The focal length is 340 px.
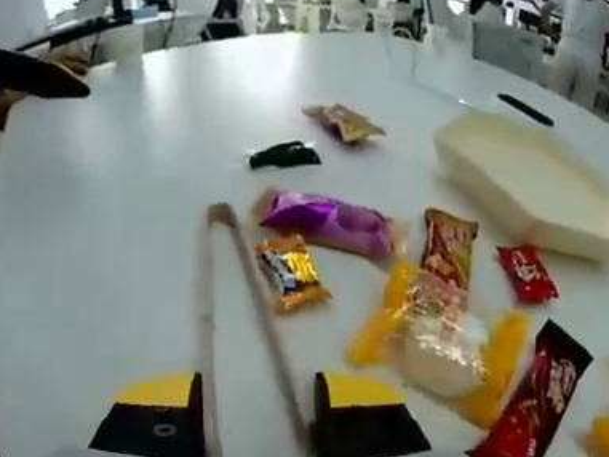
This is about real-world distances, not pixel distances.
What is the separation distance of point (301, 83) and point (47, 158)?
322 millimetres

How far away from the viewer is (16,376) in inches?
3.87

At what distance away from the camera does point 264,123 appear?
1.001 feet

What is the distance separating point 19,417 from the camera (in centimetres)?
8.5

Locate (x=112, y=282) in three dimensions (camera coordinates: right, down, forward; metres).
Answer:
(-0.095, 0.028, 0.149)

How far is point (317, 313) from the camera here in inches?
5.81

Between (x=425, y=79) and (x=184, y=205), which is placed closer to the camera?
(x=184, y=205)

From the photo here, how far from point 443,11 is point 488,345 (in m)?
2.45

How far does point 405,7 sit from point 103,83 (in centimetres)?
418.4

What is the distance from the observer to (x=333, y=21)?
316.8 centimetres

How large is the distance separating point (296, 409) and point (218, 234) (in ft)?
0.35

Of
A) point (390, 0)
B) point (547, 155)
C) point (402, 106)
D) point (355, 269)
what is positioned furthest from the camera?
point (390, 0)

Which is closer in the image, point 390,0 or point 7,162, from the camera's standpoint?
point 7,162

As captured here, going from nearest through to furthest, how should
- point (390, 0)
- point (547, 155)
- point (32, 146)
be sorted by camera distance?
1. point (32, 146)
2. point (547, 155)
3. point (390, 0)

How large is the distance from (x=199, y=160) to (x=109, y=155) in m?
0.08

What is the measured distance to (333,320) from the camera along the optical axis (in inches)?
5.72

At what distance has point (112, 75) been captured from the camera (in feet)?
1.54

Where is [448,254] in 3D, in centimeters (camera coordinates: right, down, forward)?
(7.6, 1.4, 16.6)

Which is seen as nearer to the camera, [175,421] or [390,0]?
[175,421]

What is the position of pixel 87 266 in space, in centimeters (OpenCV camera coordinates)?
(-11.6, 2.1, 15.4)

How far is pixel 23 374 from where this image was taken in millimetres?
100

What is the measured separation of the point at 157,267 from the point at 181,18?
95.01 inches

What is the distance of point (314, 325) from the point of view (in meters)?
0.14
